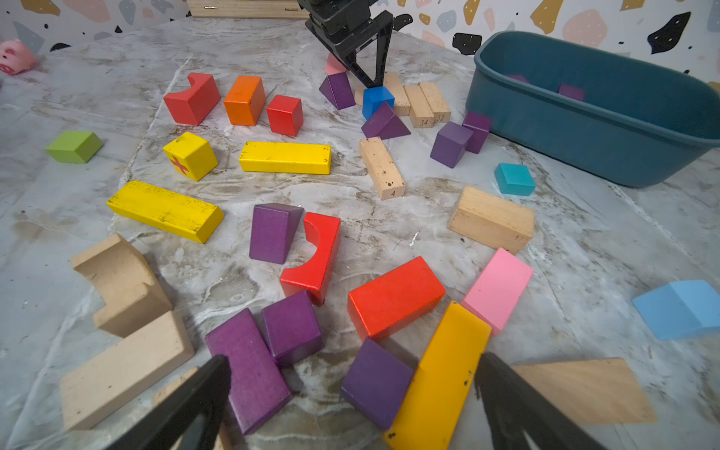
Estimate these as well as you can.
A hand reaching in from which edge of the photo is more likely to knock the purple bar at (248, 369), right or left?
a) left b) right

a)

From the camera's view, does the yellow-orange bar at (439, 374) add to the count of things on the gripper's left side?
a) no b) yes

a)

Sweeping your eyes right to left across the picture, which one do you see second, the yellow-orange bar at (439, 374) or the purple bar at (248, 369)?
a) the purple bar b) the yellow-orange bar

a)

